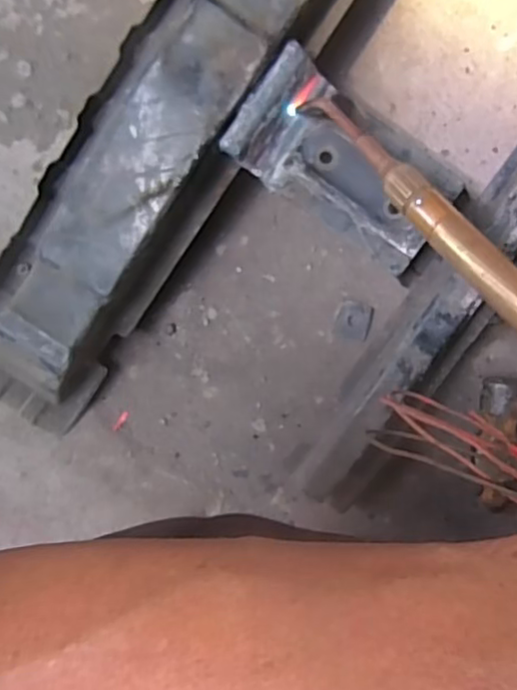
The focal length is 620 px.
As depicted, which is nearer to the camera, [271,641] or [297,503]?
[271,641]

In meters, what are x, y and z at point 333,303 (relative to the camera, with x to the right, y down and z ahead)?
(0.075, -0.038, 0.572)

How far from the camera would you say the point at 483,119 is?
0.55m

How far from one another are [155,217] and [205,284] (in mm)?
100

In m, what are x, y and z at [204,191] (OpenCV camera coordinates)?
(-0.039, -0.125, 0.523)

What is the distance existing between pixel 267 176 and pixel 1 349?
0.869 ft

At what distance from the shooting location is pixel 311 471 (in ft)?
1.69

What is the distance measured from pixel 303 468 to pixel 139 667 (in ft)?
1.32

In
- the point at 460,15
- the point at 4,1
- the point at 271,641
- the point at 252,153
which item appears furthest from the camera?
the point at 4,1

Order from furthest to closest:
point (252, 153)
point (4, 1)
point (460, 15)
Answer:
1. point (4, 1)
2. point (460, 15)
3. point (252, 153)

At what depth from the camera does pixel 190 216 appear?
529 mm

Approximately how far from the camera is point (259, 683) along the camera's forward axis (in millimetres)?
110

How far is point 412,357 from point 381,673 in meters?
0.41

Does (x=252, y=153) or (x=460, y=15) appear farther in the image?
(x=460, y=15)

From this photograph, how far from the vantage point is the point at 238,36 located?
0.48 metres

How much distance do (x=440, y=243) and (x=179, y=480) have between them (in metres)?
0.34

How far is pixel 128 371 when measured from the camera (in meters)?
0.60

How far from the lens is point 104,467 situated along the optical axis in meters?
0.59

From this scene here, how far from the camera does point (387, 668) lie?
0.10 meters

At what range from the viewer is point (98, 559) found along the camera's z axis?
0.495 ft

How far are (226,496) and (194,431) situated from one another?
0.07 m

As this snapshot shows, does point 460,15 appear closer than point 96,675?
No

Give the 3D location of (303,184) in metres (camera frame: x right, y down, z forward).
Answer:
(0.041, -0.128, 0.500)
